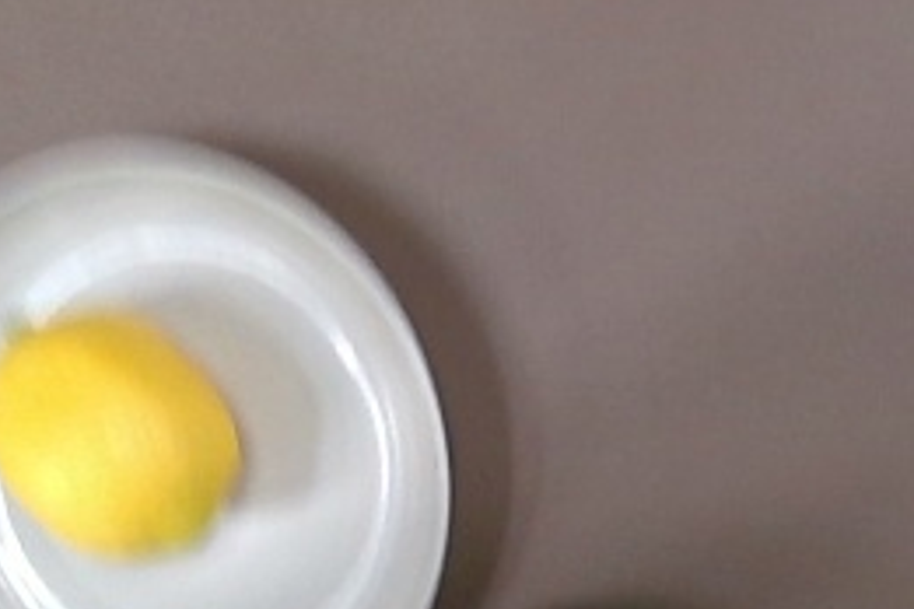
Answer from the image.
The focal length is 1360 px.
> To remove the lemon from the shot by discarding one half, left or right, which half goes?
Left
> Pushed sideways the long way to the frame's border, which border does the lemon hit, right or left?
Right
